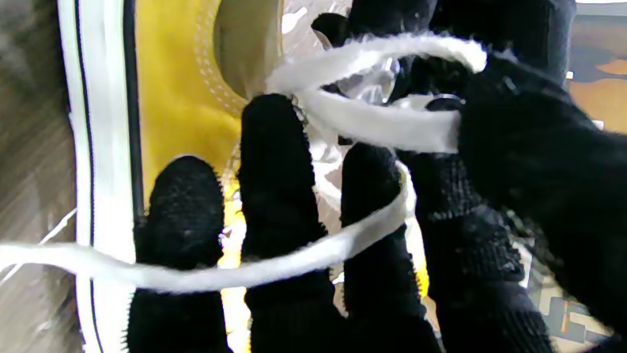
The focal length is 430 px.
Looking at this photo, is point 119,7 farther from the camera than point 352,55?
Yes.
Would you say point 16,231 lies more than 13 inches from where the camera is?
No.
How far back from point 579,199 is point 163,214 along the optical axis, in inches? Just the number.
1.9
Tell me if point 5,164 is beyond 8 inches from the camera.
No.
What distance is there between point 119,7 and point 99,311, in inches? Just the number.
4.6
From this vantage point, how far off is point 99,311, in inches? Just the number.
7.4
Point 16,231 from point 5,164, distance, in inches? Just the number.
1.0
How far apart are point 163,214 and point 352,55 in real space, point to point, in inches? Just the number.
2.3
